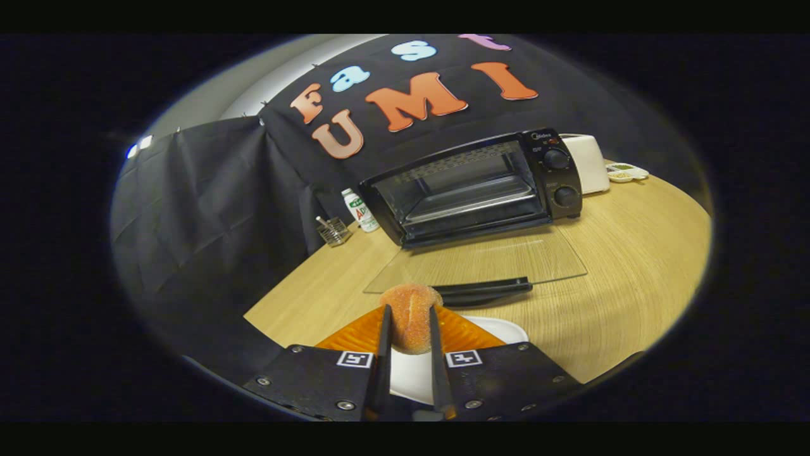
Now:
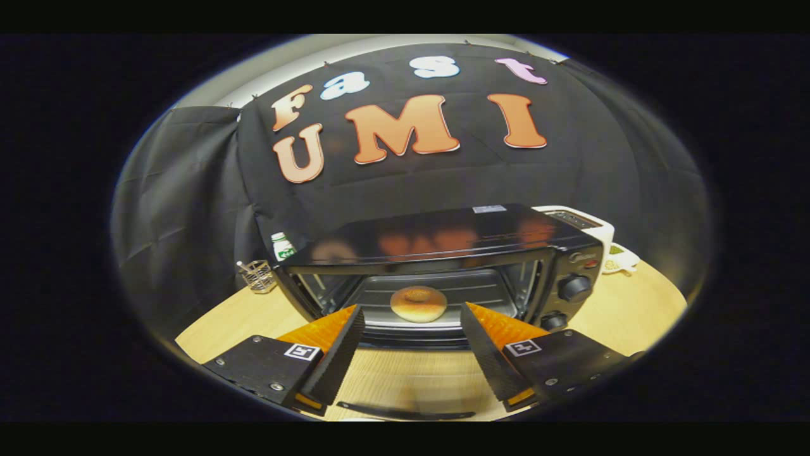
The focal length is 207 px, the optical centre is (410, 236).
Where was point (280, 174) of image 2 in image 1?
[326, 155]
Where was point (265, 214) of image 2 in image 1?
[323, 190]
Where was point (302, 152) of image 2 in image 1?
[340, 134]
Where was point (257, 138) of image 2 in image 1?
[291, 132]
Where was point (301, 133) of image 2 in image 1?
[333, 119]
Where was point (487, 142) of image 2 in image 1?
[489, 99]
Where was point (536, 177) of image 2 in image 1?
[544, 115]
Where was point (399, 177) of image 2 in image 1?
[430, 135]
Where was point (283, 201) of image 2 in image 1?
[336, 176]
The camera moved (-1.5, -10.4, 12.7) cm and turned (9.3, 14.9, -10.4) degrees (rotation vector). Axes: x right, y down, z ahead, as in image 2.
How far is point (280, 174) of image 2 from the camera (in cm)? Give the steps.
Match in image 1: (326, 155)
Lens distortion: too large to triangulate
Estimated depth: about 80.3 cm
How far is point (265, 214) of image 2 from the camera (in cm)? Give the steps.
Match in image 1: (323, 190)
Lens distortion: too large to triangulate
Estimated depth: about 87.5 cm
